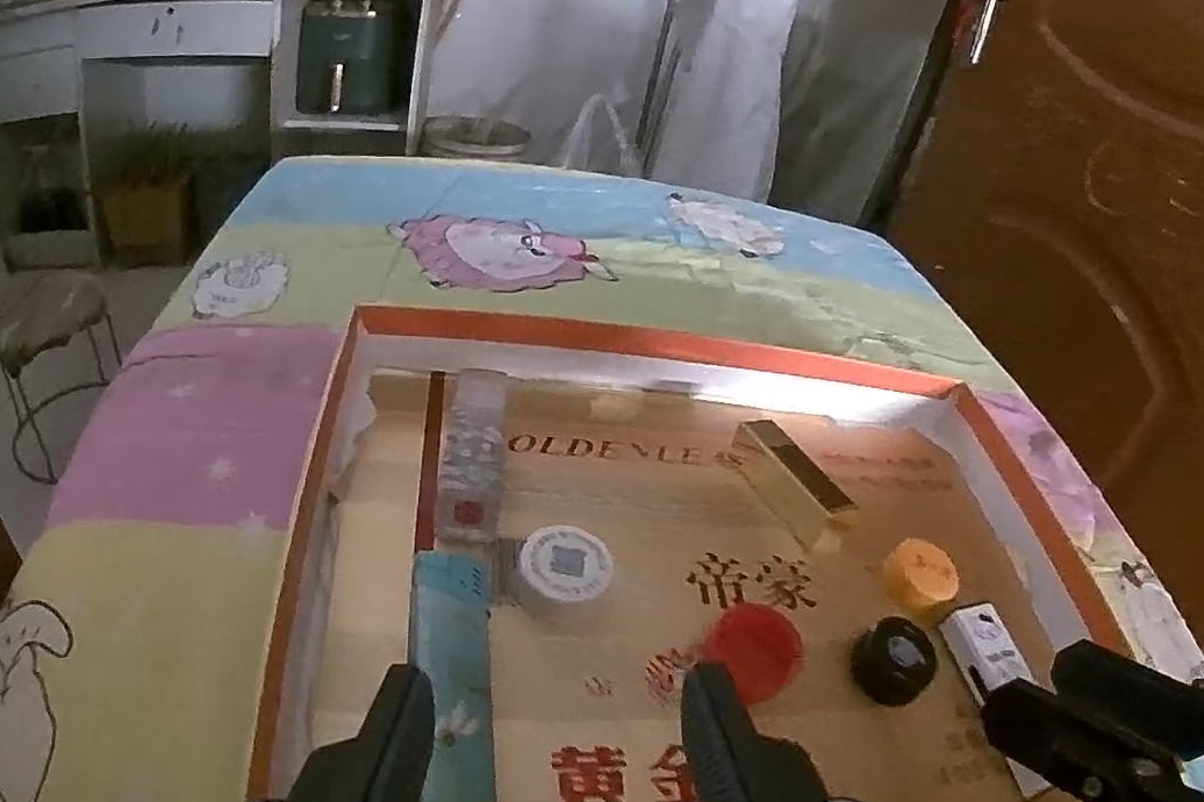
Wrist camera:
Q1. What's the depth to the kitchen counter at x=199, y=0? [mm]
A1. about 1098 mm

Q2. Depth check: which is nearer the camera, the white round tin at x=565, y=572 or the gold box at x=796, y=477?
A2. the white round tin

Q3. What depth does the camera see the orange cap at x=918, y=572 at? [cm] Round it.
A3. about 24 cm

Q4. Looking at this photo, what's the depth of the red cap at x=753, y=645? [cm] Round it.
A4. about 21 cm

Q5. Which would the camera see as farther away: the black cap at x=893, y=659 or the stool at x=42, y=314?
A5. the stool

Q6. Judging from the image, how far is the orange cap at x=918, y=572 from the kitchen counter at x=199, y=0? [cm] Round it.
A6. about 165 cm

